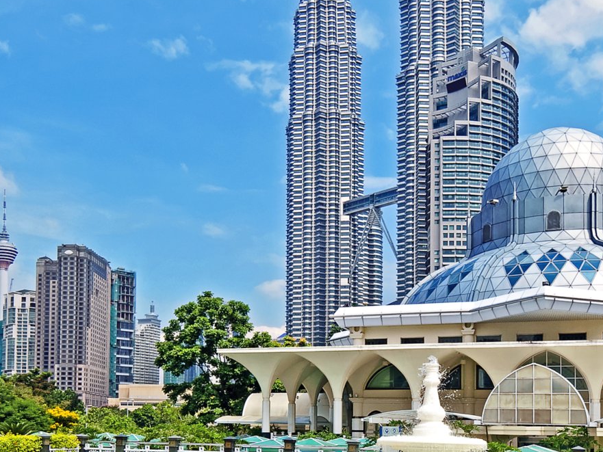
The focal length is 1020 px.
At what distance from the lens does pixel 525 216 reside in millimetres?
57785

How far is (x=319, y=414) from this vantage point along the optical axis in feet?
201

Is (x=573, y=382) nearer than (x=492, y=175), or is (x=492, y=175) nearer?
(x=573, y=382)

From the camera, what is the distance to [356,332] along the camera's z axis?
51.8 metres

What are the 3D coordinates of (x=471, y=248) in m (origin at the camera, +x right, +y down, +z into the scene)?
(10.60, 1.39, 65.08)

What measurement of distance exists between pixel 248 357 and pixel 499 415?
13.8 m

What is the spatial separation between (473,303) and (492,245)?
13258mm

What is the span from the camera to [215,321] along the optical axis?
55.2 meters

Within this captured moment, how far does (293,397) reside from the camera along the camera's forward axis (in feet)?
176

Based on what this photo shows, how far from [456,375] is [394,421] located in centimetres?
849

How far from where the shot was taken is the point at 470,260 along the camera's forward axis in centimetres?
5624

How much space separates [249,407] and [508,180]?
64.7 feet

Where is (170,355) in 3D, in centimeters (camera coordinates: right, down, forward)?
(-694, 683, 5419)

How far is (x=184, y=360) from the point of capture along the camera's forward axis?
54.3 m

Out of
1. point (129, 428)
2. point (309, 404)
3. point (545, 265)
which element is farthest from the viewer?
point (309, 404)

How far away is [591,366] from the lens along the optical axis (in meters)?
44.2

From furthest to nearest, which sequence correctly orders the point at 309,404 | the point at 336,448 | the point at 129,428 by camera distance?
1. the point at 309,404
2. the point at 129,428
3. the point at 336,448

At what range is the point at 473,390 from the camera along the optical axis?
5054 centimetres

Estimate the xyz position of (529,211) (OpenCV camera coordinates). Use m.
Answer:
(12.62, -0.83, 57.72)

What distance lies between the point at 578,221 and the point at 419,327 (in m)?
12.1

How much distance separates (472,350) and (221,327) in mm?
15316

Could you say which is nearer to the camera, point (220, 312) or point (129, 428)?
point (129, 428)

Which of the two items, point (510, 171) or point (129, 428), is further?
point (510, 171)
